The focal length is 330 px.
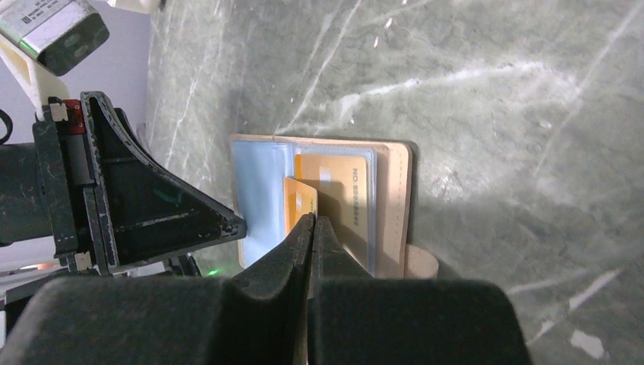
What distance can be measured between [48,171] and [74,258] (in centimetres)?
4.7

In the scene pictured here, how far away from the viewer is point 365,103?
14.7 centimetres

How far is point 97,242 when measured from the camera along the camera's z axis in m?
0.179

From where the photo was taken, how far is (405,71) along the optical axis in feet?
0.422

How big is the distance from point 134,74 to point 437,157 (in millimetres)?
493

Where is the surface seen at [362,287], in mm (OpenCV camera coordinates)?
(3, 11, 33)

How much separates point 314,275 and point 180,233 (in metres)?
0.156

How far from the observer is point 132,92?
482mm

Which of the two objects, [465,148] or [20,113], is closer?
[465,148]

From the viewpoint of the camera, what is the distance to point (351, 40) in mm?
150

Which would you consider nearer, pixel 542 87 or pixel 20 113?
pixel 542 87

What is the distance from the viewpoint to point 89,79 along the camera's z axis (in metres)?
0.444

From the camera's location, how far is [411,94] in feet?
0.419

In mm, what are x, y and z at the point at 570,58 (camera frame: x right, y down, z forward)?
(65, -33, 88)

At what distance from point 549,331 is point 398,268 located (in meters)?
0.054

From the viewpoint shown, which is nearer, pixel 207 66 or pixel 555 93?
pixel 555 93

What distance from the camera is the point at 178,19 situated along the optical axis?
0.337 metres
